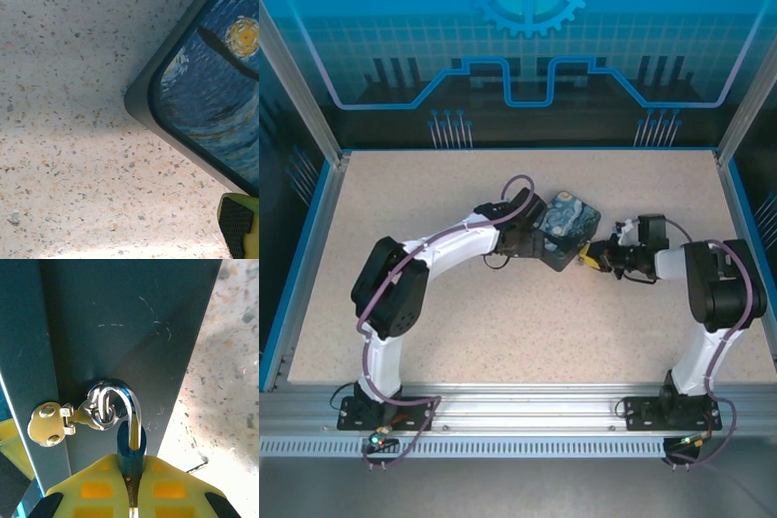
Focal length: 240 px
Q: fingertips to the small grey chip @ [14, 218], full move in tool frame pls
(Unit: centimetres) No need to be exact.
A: left: 5, then down: 6, then forward: 4
